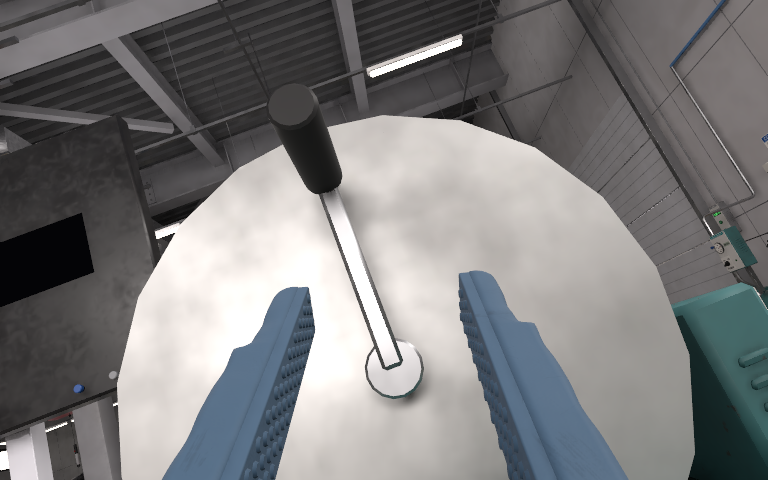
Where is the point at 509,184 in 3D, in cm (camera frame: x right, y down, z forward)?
(8.2, -3.6, 32.4)

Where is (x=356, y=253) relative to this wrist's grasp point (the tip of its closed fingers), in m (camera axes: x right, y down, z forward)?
(-0.016, -0.013, 0.117)

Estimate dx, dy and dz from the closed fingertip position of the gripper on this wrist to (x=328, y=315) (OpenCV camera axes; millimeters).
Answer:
(-35, 26, 140)

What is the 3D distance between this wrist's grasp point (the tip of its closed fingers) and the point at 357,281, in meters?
0.11

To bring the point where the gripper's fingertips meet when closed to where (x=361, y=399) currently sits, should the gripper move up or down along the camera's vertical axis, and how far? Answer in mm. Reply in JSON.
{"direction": "down", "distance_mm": 73}

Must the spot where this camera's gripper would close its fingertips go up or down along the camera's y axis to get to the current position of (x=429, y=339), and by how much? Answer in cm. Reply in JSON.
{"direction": "down", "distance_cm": 3.9}

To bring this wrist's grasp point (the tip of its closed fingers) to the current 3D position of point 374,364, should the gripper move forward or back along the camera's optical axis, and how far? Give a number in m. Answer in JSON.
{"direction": "forward", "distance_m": 0.101}

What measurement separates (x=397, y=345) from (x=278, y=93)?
0.467 ft

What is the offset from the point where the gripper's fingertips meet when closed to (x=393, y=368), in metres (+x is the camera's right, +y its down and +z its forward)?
(0.005, 0.048, 0.100)

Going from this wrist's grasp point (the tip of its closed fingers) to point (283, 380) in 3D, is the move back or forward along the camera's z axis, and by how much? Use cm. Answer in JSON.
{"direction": "back", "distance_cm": 4.5}

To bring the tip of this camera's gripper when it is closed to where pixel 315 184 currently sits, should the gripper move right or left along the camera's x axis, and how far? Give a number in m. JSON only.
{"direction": "left", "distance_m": 0.039}

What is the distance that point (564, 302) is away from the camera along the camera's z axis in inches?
11.85

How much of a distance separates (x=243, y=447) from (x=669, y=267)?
6.15 metres

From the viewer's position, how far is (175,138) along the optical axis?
4315 millimetres

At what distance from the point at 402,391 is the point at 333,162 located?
0.421ft

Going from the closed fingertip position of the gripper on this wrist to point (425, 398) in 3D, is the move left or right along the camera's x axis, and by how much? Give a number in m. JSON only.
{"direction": "right", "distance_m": 0.024}

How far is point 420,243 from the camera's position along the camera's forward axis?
0.32 meters

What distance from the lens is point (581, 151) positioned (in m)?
6.31

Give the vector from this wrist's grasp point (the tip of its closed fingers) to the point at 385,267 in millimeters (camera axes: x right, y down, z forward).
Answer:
(0, -3, 147)

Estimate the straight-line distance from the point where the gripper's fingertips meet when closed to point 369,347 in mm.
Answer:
141
